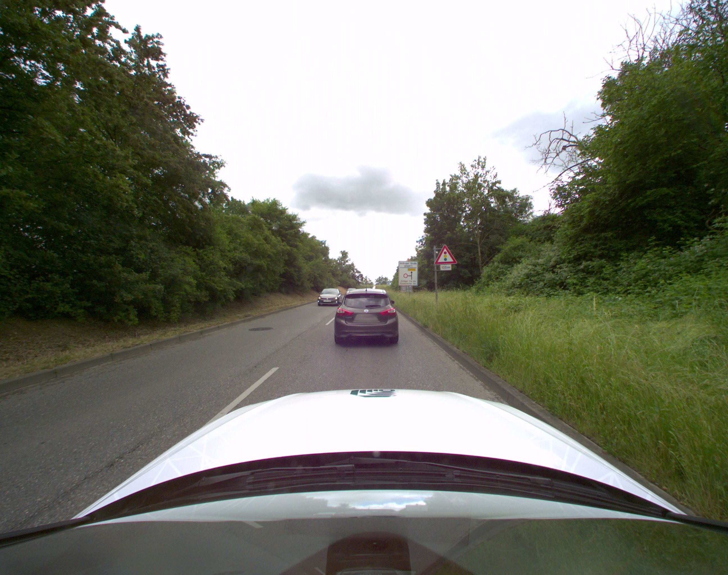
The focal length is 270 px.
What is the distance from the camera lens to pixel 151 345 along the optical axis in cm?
680

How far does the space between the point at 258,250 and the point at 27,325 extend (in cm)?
958

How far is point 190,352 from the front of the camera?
21.4 ft

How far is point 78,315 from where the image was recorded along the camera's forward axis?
24.0ft

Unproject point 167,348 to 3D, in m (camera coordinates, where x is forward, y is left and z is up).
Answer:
(6.88, 5.08, -1.56)

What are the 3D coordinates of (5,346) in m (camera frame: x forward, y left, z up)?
(5.51, 7.37, -1.21)

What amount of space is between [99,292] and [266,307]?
10.4m

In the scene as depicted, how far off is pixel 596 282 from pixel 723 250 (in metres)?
3.96

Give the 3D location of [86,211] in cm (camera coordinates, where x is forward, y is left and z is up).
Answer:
(740, 768, 200)

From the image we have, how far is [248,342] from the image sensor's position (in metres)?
7.72

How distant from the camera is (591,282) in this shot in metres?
11.5

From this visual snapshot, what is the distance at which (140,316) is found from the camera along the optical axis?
9.10m

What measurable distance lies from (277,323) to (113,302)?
5.21m

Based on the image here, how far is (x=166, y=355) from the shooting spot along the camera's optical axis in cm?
625

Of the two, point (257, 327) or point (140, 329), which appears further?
point (257, 327)

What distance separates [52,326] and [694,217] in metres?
20.2

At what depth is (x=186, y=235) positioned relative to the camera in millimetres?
12048

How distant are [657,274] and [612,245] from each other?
3607 mm

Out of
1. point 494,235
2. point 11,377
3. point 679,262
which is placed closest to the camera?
point 11,377

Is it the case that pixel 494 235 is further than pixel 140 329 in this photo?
Yes

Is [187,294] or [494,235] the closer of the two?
[187,294]

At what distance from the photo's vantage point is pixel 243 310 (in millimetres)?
15346

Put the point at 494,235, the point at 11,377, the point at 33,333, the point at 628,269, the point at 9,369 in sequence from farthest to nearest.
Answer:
the point at 494,235
the point at 628,269
the point at 33,333
the point at 9,369
the point at 11,377
